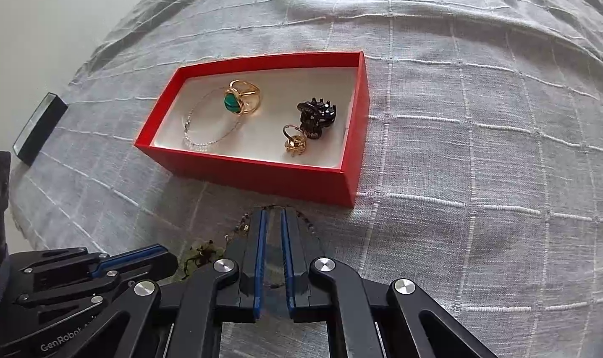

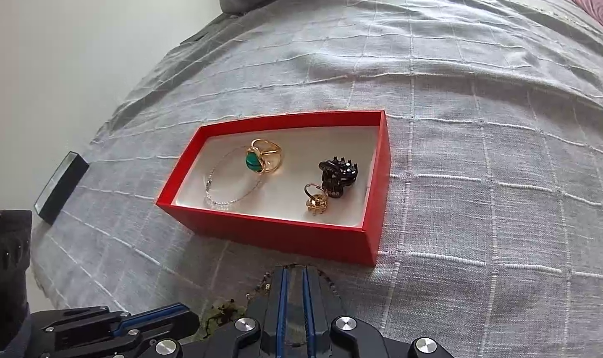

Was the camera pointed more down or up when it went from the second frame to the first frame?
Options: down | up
down
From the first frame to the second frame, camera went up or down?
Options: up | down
up
